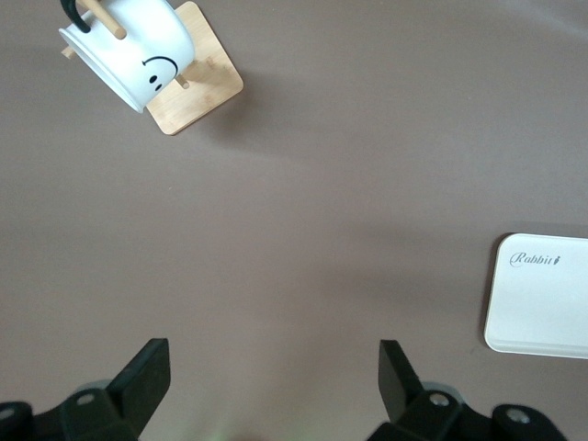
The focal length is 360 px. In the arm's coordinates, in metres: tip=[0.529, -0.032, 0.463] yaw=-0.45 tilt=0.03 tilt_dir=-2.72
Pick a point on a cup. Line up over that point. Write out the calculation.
Cup: pixel (138, 64)
Where the gripper would land: (296, 230)
Error right in the picture ≈ -0.136 m
Error up in the picture ≈ 0.193 m
Picture right, in the arm's axes = (cos(yaw), sin(yaw)) = (cos(-0.45), sin(-0.45)) = (0.900, -0.435)
Picture up, in the arm's axes = (-sin(yaw), cos(yaw)) = (0.435, 0.900)
Move = error right * picture right + error up * picture up = -0.136 * (0.900, -0.435) + 0.193 * (0.435, 0.900) = (-0.038, 0.233) m
Target = tip + move = (0.529, -0.032) + (-0.038, 0.233) = (0.491, 0.201) m
Distance to move = sqrt((-0.038)^2 + 0.233^2) = 0.236 m
Lined up already (within 0.02 m)? 0.236 >= 0.02, so no
